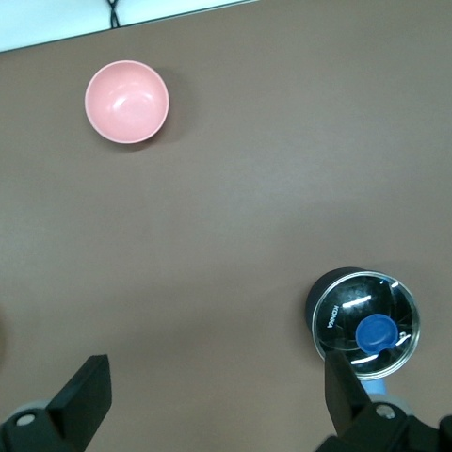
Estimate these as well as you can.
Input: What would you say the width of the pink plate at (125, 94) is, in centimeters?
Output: 13.9
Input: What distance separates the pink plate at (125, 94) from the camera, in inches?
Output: 25.0
